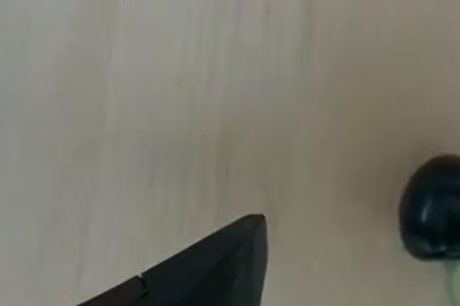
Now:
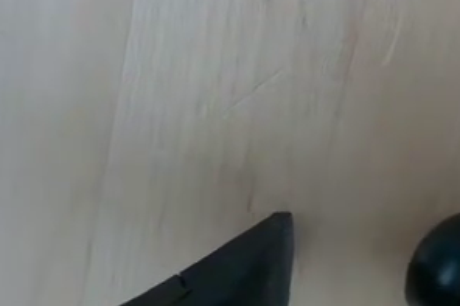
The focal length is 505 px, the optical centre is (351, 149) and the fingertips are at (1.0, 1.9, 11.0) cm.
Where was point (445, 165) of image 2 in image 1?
[397, 122]
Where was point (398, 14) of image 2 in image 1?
out of view
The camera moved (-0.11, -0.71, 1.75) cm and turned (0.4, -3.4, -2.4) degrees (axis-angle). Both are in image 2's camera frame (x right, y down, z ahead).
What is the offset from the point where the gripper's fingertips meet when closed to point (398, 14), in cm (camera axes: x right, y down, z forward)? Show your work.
Same point in image 1: out of view, so can't triangulate
Depth ≈ 9.7 cm
Right of the camera = (x - centre x) · depth / focal length = (398 - 351) · 9.7 / 505 = 0.9 cm
Down from the camera = (y - centre y) · depth / focal length = (14 - 149) · 9.7 / 505 = -2.6 cm
From the fingertips = (right, down, depth) - fingertips = (0.9, -2.6, 9.7) - (1.0, 1.9, 11.0) = (-0.1, -4.5, -1.3) cm
If I closed now, would that point be between the fingertips? no
